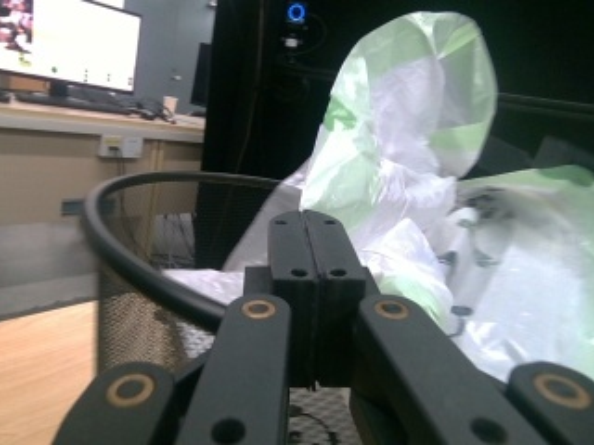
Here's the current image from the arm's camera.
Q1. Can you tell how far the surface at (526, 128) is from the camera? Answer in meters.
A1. 1.114

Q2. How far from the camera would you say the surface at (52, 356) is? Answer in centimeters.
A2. 43.4

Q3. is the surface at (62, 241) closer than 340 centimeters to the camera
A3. Yes

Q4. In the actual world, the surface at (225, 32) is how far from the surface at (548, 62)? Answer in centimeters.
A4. 99.6

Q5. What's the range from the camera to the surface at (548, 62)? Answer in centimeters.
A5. 109.5

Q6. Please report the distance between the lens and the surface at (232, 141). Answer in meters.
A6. 1.603

